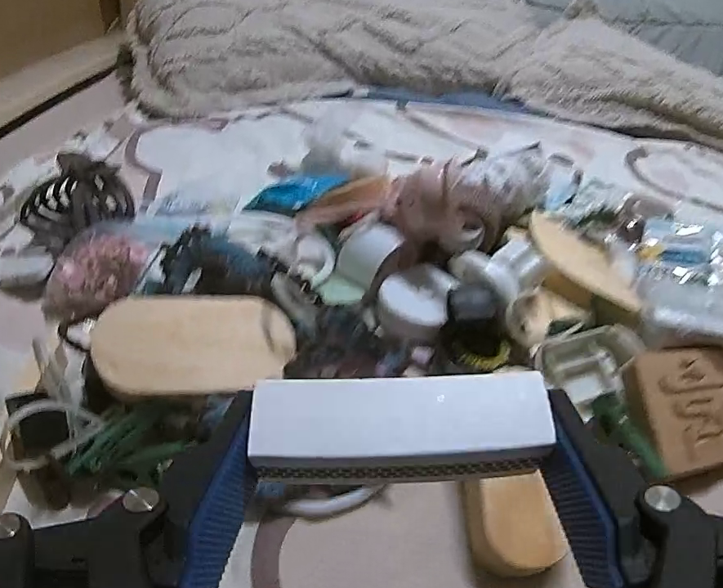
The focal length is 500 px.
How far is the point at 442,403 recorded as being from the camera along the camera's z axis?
0.102 metres

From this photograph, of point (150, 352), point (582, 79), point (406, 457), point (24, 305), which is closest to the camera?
point (406, 457)

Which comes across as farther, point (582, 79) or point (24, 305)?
point (582, 79)

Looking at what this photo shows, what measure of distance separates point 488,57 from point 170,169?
1.659 ft

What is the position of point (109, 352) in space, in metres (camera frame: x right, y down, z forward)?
(-0.106, 0.025, 0.191)

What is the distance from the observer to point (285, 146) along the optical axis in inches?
18.04

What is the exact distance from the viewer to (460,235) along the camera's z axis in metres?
0.293

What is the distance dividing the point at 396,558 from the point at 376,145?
40.0 cm

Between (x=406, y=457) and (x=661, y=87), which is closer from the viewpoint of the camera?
(x=406, y=457)

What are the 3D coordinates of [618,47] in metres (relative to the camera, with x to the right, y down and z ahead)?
(0.387, -0.374, 0.627)

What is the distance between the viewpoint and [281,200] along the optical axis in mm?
354

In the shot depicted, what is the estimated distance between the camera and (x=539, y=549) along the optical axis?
15.7 cm

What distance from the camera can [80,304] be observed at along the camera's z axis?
0.253 meters

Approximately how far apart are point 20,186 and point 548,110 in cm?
58.2

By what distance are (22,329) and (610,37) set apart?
33.73 inches

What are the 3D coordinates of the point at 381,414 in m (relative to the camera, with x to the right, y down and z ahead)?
(0.004, 0.025, 0.101)

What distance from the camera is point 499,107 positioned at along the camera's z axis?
22.35 inches

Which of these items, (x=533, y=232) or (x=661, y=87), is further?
(x=661, y=87)

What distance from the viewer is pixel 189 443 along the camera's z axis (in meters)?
0.190

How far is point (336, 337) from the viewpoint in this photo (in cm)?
22.0

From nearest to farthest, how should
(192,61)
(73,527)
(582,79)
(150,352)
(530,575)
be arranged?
(73,527)
(530,575)
(150,352)
(192,61)
(582,79)

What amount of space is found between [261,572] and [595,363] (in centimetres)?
19.0

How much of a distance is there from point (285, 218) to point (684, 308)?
25.7 centimetres
